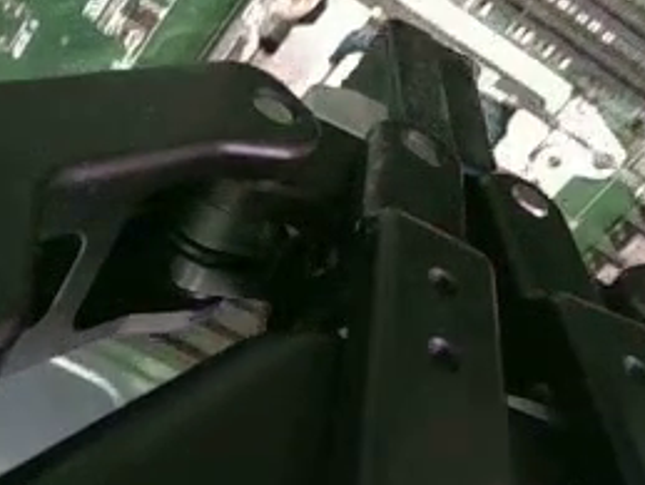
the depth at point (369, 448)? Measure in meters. 0.072 meters
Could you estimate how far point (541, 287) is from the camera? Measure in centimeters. 10.7 centimeters
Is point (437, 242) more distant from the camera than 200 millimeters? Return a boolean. false
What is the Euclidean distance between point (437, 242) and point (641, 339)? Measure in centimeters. 2.3 centimeters
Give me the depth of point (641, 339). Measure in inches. 3.9 inches
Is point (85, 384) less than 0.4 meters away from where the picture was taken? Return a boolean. true
